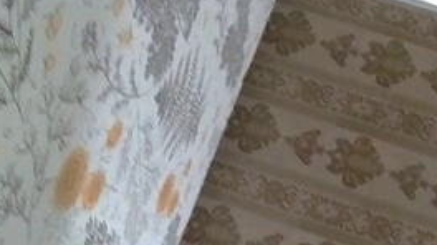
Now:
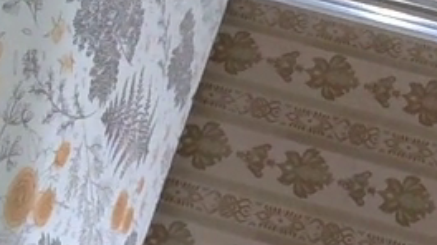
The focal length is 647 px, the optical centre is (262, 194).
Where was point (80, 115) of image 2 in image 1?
[134, 93]
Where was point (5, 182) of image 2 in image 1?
[57, 164]
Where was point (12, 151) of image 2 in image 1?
[65, 130]
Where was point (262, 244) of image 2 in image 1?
[307, 233]
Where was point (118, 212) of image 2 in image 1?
[164, 195]
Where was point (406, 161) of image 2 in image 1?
out of view
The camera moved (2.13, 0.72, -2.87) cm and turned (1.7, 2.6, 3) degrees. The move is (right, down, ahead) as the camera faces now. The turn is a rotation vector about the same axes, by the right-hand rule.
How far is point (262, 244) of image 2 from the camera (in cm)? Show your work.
Match in image 1: (307, 233)
Lens distortion: small
Corrected for the turn = (307, 233) rotated by (-1.7, -2.6, -3) degrees = (280, 251)
Shift in x = 280 - 262 = 18 px
Pixels from centre = 280 - 262 = 18 px
Depth = (focal length · move right - pixels from centre · move ahead) / shift = (647 · 2.13 - 18 · (-2.87)) / 18 = (1378.11 - (-51.66)) / 18 = 1429.77 / 18 = 79.4 cm
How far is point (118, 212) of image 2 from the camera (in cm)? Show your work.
Match in image 1: (164, 195)
Lens distortion: small
Corrected for the turn = (164, 195) rotated by (-1.7, -2.6, -3) degrees = (134, 220)
Shift in x = 134 - 118 = 16 px
Pixels from centre = 134 - 262 = -128 px
Depth = (focal length · move right - pixels from centre · move ahead) / shift = (647 · 2.13 - (-128) · (-2.87)) / 16 = (1378.11 - 367.36) / 16 = 1010.75 / 16 = 63.2 cm
